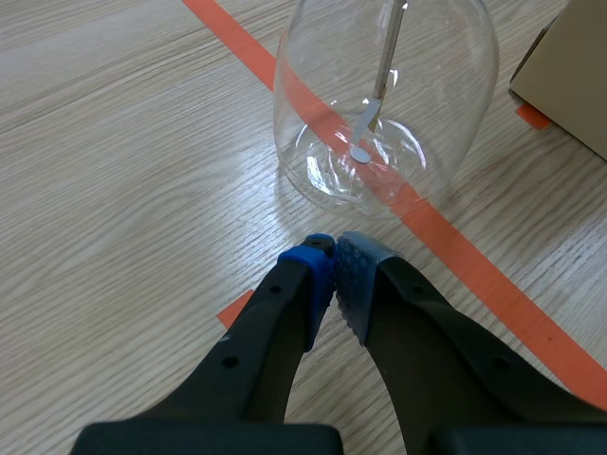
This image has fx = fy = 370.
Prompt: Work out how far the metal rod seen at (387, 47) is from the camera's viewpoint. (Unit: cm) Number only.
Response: 13.8

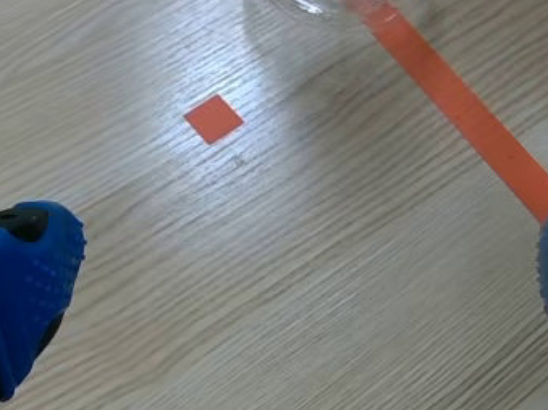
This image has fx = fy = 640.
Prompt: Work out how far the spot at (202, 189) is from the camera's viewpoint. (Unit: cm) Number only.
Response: 27.7

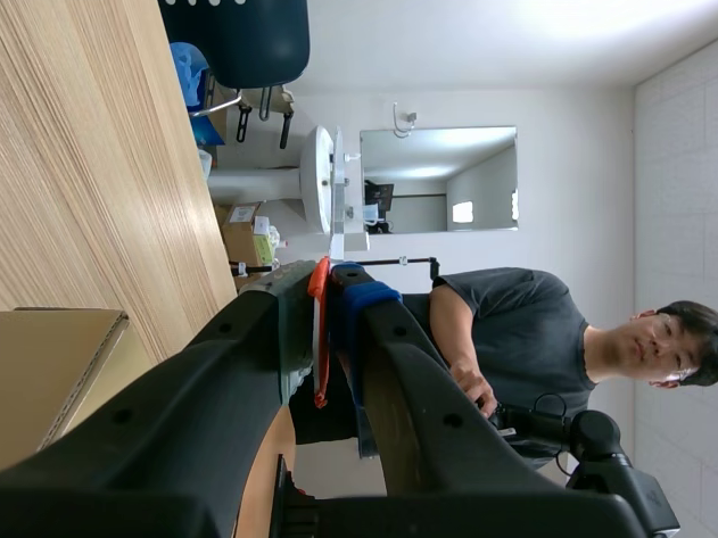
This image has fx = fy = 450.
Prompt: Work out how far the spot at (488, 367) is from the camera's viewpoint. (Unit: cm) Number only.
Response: 102.2

